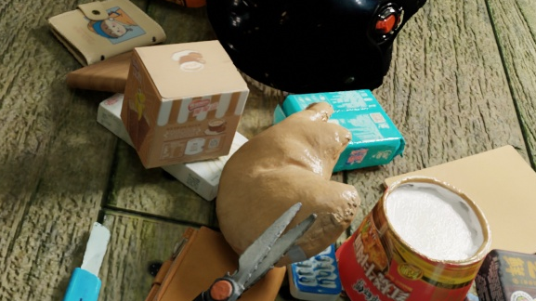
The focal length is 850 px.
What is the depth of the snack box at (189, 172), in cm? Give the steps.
Edge pixels: (101, 102), (222, 171)
Actual span: about 14.8 cm
Span in the image = sqrt((222 - 101)^2 + (171 - 102)^2) = 139 px
Distance = focal length * actual span / span in the image = 850 * 14.8 / 139 = 90.5 cm
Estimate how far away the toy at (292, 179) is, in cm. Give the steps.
Edge pixels: (287, 116), (287, 264)
Actual span: about 14.3 cm
Span in the image = 264 - 116 = 148 px
Distance = focal length * actual span / span in the image = 850 * 14.3 / 148 = 82.1 cm
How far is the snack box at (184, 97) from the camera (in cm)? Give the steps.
Edge pixels: (122, 102), (246, 102)
Actual span: about 12.2 cm
Span in the image = 246 - 122 = 124 px
Distance = focal length * actual span / span in the image = 850 * 12.2 / 124 = 83.6 cm
